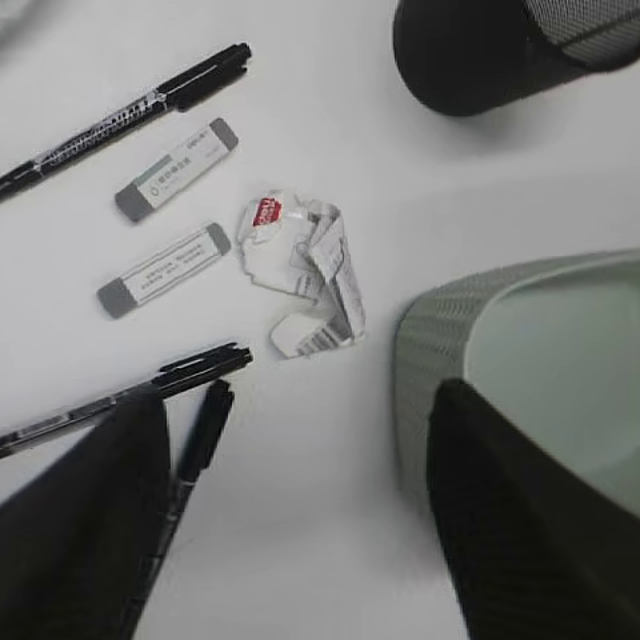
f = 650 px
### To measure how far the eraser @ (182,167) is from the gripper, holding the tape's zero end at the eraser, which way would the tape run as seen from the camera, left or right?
Right

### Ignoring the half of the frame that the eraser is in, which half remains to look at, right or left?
Right

